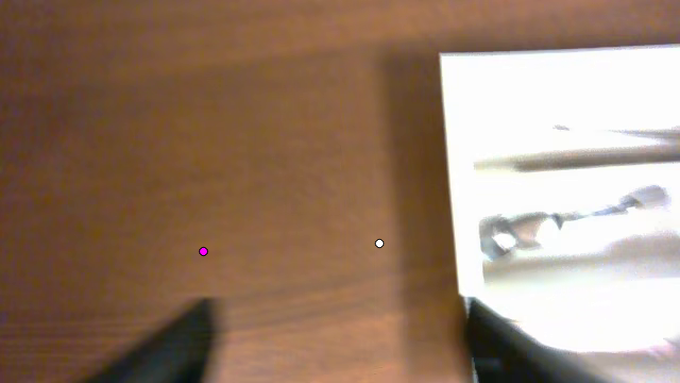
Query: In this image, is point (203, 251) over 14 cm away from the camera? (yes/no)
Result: Yes.
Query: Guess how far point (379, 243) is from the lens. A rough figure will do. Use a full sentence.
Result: The depth of point (379, 243) is 34 cm.
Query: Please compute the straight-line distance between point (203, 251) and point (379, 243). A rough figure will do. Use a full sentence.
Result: A straight line from point (203, 251) to point (379, 243) would be 17 cm long.
